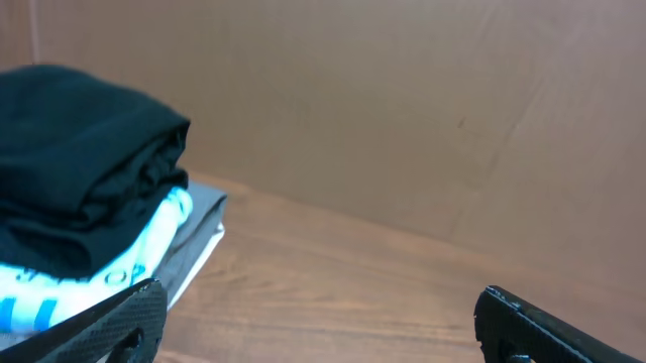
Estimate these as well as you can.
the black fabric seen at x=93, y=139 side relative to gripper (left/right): Left
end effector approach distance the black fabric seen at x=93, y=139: 179 millimeters
